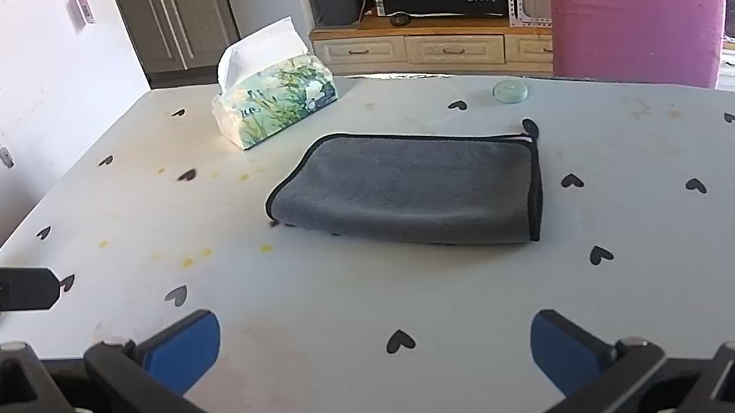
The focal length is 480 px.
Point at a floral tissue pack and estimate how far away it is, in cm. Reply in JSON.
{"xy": [273, 80], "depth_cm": 68.2}
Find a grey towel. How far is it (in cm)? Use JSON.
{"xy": [402, 188], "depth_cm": 54.5}
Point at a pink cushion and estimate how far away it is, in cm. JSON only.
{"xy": [635, 8], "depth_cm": 159.2}
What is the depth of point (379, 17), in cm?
236.4
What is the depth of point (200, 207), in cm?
60.0
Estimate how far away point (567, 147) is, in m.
0.572
